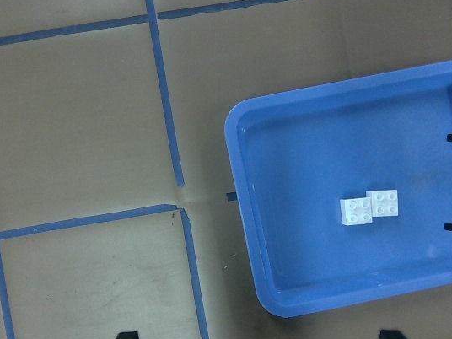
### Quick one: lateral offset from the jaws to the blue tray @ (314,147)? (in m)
Right: 0.094 meters

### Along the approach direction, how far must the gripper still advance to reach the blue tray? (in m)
0.348 meters

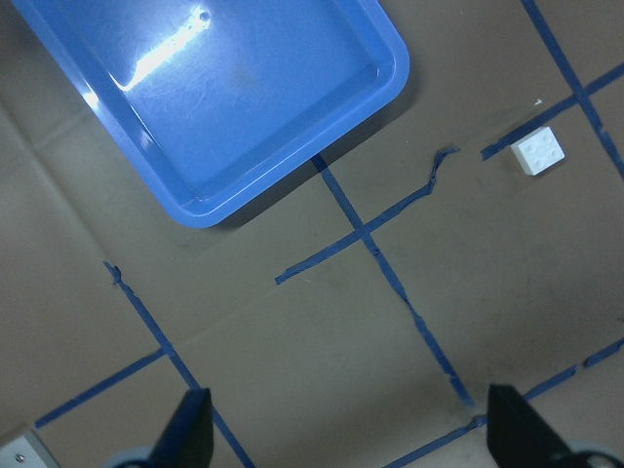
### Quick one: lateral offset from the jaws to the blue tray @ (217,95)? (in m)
Left: 0.106 meters

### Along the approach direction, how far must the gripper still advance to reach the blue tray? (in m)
0.294 meters

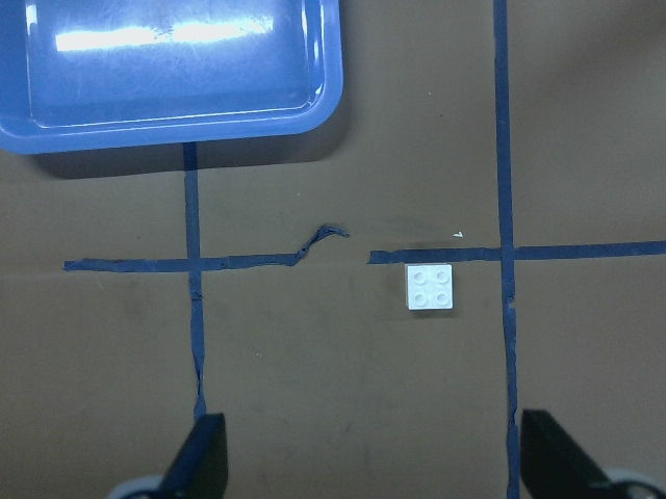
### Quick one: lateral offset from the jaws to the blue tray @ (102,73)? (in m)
Left: 0.192 meters

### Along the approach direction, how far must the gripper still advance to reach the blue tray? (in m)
0.227 meters

